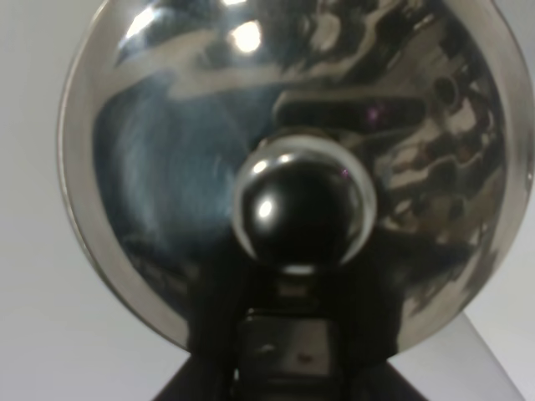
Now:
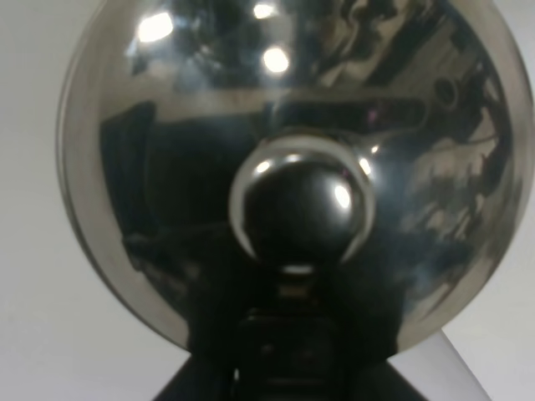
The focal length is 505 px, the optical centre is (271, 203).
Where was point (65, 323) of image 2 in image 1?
out of view
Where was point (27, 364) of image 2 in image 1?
out of view
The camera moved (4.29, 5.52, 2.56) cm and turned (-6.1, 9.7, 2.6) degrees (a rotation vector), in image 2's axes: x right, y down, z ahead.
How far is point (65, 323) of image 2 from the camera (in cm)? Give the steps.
In image 1: out of view, so can't triangulate
Depth by eye ≈ 34.1 cm
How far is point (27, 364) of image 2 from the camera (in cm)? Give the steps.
In image 1: out of view, so can't triangulate
Depth by eye ≈ 34.0 cm
